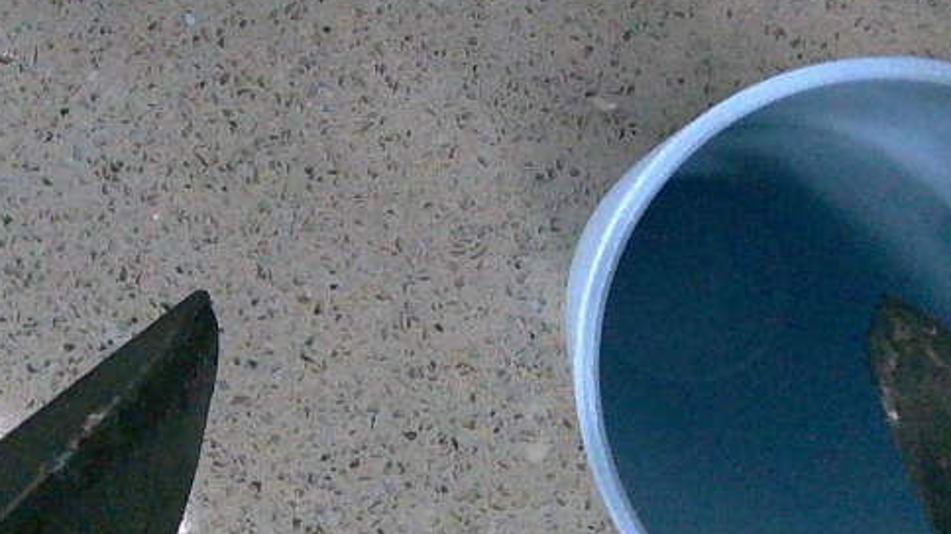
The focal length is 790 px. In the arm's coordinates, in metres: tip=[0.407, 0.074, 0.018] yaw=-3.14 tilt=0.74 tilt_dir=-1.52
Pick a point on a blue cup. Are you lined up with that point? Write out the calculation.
Blue cup: pixel (716, 246)
Spot straight below the gripper: (506, 325)
Offset right in the picture ≈ 0.052 m
Offset up in the picture ≈ 0.020 m
Picture right, in the arm's axes = (cos(yaw), sin(yaw)) = (cos(-3.14), sin(-3.14)) = (-1.000, -0.002)
Picture up, in the arm's axes = (-sin(yaw), cos(yaw)) = (0.002, -1.000)
Move = offset right × picture right + offset up × picture up = 0.052 × (-1.000, -0.002) + 0.020 × (0.002, -1.000) = (-0.052, -0.020) m
New position = tip + move = (0.407, 0.074) + (-0.052, -0.020) = (0.355, 0.054) m
Distance to move = √((-0.052)² + (-0.020)²) = 0.056 m
Lined up (within 0.02 m)? 0.056 ≥ 0.02, so no
